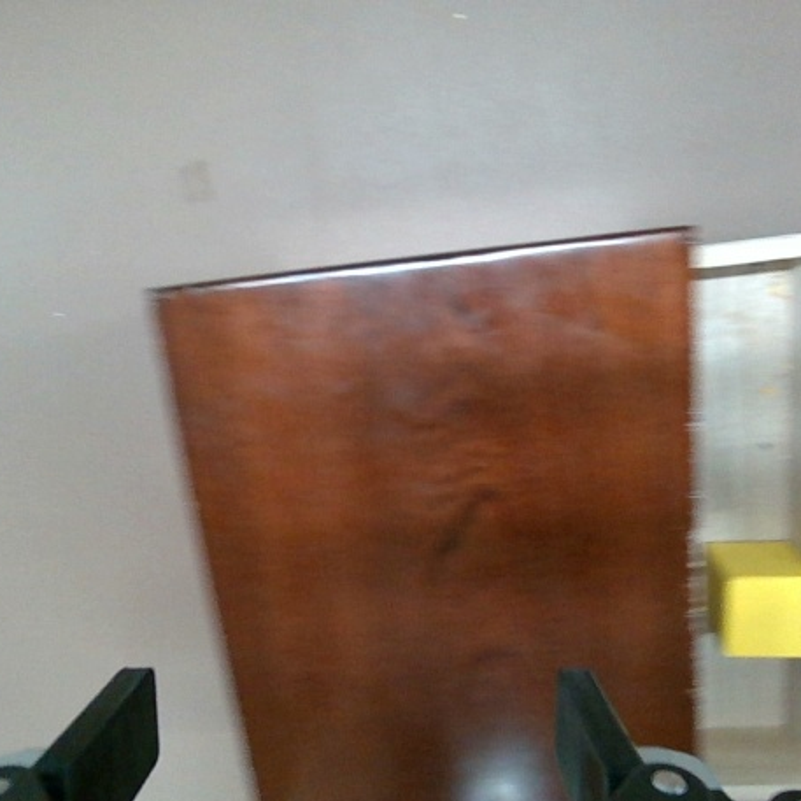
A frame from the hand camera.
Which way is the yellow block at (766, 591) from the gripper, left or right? right
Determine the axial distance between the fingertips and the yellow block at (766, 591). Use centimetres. 19.4
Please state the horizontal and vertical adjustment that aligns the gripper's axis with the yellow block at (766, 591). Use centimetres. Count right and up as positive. [20.6, -4.2]
